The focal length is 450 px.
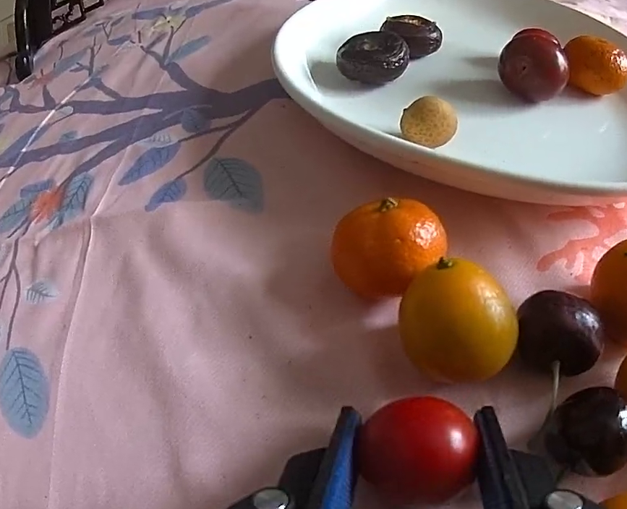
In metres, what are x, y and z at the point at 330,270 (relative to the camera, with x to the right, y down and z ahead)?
(0.006, 0.006, 0.163)

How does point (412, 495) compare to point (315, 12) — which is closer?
point (412, 495)

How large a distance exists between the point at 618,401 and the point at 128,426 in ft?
0.494

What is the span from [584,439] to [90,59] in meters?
0.439

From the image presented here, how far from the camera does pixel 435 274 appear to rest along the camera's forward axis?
0.120 meters

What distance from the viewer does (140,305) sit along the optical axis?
161mm

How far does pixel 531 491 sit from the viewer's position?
70 millimetres

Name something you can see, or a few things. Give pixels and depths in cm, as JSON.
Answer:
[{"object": "yellow-orange kumquat", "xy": [458, 325], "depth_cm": 11.3}, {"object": "small red tomato", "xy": [419, 449], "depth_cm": 9.2}]

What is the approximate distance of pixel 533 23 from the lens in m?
0.279

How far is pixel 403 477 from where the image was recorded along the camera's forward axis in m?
0.092

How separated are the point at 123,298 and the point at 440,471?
13.2 cm

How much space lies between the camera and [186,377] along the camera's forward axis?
0.141m

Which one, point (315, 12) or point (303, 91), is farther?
point (315, 12)

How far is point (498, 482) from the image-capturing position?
7.7 cm

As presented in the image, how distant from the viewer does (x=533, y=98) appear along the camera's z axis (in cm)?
21.5

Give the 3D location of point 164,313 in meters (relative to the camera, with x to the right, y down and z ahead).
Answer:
(-0.056, 0.020, 0.158)

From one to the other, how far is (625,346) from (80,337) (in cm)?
20.3

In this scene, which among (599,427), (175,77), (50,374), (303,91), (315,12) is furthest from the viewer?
(175,77)
